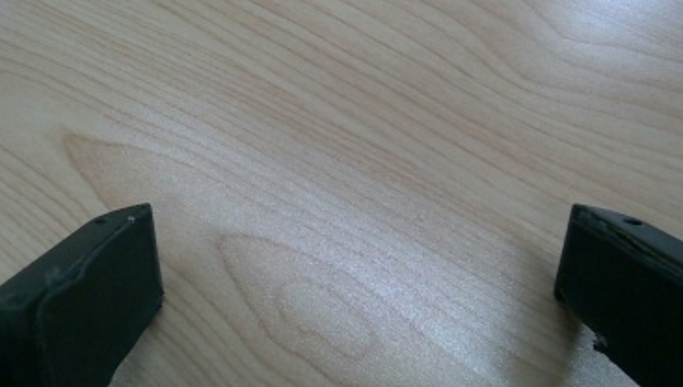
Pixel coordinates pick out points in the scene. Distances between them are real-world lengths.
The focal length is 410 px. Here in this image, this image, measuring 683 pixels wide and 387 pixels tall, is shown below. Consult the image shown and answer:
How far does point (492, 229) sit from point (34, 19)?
0.533 feet

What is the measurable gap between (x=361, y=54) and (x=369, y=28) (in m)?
0.012

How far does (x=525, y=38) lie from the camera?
0.137 m

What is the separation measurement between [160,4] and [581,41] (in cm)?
14.3

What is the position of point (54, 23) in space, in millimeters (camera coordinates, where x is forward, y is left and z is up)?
(133, 98, 58)

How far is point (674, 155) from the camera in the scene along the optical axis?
0.118 metres

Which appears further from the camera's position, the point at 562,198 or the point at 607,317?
the point at 562,198

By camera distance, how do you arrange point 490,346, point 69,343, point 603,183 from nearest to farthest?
1. point 69,343
2. point 490,346
3. point 603,183

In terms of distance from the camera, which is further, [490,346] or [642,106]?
[642,106]

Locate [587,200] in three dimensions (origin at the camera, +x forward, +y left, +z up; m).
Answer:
(0.111, -0.065, -0.002)

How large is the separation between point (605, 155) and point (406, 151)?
0.185 feet

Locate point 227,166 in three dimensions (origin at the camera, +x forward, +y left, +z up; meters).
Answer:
(0.111, 0.031, 0.007)

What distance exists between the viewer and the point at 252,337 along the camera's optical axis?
90 mm

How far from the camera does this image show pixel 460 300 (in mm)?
97

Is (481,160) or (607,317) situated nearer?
(607,317)

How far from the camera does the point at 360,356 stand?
0.090m

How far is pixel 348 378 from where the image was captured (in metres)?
0.088

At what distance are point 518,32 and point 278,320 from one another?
0.120 metres

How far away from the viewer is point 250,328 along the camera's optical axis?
0.091 meters

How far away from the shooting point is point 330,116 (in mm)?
120

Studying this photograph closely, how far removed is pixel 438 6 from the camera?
14.2 cm

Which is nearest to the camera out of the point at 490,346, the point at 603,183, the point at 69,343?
the point at 69,343

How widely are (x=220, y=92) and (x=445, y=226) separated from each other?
77 millimetres
